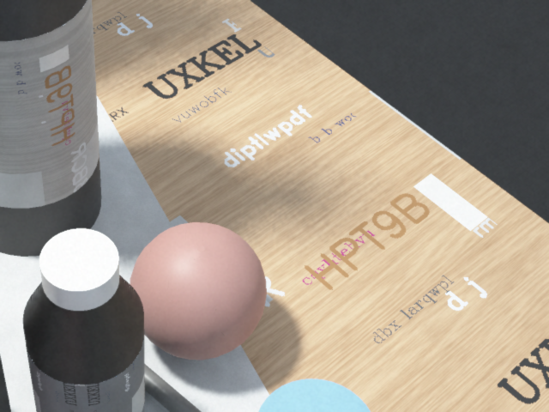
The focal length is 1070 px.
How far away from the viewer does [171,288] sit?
490 millimetres

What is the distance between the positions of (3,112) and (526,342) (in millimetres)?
291

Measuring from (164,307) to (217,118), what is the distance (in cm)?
18.7

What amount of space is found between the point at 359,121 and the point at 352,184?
2.05 inches

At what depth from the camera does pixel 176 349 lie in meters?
0.50

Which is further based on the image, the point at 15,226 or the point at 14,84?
the point at 15,226

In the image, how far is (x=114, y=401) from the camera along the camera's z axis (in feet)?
1.49

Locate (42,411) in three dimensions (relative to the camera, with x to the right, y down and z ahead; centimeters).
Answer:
(-10.1, 9.0, 46.8)

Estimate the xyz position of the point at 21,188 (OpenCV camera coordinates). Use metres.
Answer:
(-0.124, -0.009, 0.525)

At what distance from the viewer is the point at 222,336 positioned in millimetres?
498

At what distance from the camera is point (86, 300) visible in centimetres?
40.7

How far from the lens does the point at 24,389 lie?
51.6 centimetres

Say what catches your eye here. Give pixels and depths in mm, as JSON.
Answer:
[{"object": "ball", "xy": [199, 290], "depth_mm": 489}]

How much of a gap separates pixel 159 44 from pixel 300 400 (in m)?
0.46

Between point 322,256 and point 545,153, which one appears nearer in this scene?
point 322,256

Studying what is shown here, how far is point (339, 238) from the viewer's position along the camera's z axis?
1.961 ft

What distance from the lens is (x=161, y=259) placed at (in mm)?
497

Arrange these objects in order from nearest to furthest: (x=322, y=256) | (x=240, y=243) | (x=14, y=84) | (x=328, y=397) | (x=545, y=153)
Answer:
(x=328, y=397), (x=14, y=84), (x=240, y=243), (x=322, y=256), (x=545, y=153)
